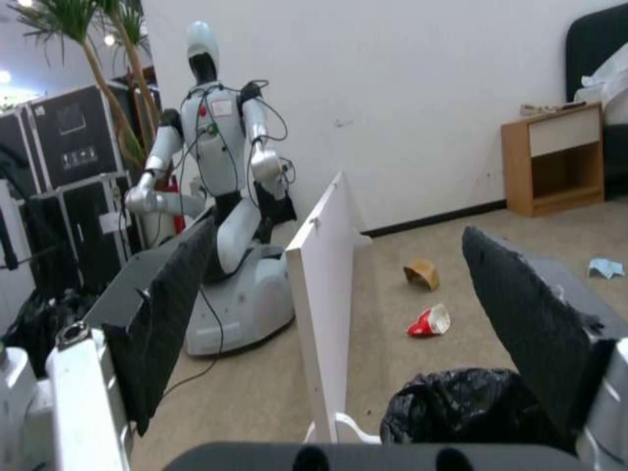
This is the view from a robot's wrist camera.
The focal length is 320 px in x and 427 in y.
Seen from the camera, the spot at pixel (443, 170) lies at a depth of 86.7in.
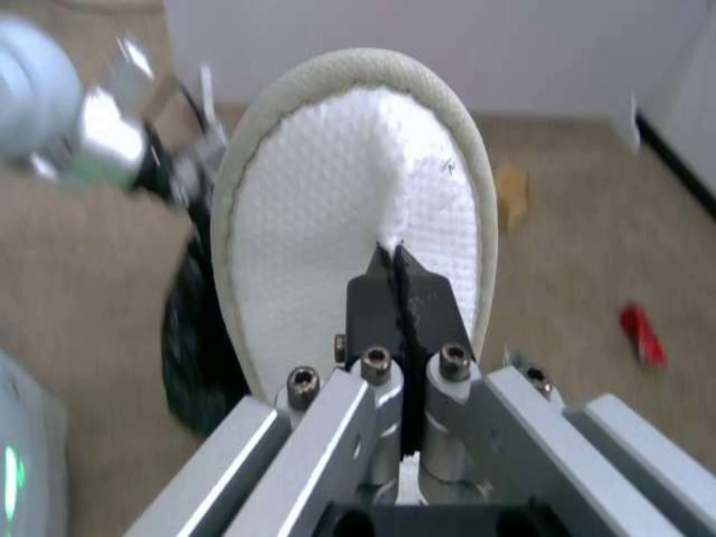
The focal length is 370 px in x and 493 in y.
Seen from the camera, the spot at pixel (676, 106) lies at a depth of 54.6in.
